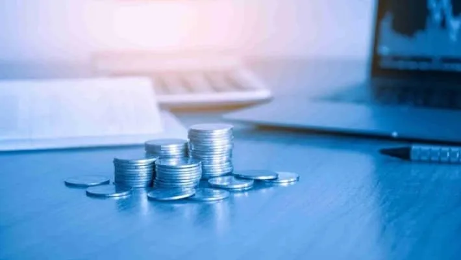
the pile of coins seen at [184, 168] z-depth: 0.538 metres
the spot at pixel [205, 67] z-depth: 0.931 metres
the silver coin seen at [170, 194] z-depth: 0.528 metres
